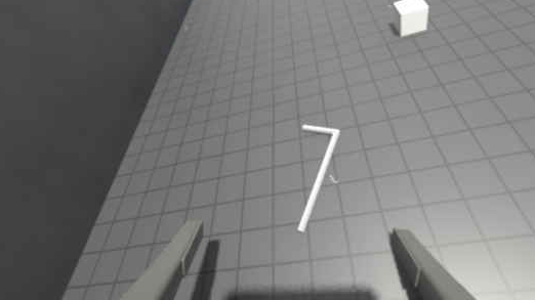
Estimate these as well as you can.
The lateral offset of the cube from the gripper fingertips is 9.5 cm to the right.
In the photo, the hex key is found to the right of the gripper.
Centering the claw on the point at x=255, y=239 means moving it 2.3 cm to the left and 2.0 cm down.
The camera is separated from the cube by 21.8 cm.
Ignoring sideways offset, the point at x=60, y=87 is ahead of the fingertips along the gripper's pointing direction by 10.7 cm.
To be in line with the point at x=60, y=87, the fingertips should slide 18.8 cm to the left.
